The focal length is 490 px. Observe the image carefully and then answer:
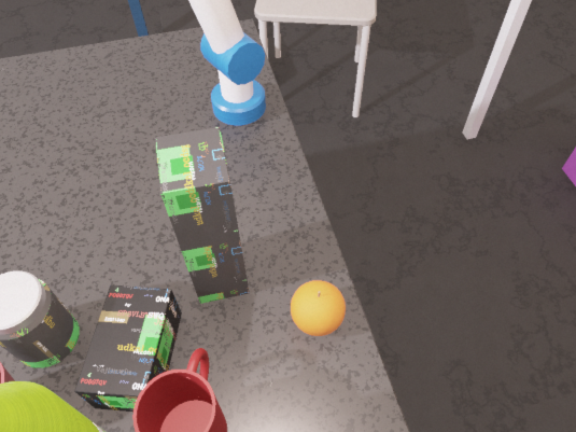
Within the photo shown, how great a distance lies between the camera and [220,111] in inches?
31.50

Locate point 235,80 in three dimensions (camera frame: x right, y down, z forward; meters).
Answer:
(-0.079, -0.203, 0.741)

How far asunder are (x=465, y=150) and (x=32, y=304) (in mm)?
1818

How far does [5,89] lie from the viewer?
880mm

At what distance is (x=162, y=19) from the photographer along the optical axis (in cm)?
206.3

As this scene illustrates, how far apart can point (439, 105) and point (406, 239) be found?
74.6 centimetres

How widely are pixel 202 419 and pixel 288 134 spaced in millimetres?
454

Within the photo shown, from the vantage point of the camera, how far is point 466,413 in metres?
1.387

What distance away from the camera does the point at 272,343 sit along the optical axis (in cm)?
59.2

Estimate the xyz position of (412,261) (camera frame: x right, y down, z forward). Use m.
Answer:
(0.430, 0.156, 1.688)

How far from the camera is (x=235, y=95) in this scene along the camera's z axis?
2.576 feet

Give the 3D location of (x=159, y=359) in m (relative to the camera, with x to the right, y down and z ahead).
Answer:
(-0.140, 0.157, 0.538)

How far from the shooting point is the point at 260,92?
0.813 meters

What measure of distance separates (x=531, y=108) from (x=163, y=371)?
6.842 feet

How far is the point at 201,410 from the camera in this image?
543 mm

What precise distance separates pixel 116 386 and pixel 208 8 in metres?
0.474

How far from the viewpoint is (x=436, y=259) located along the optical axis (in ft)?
5.550
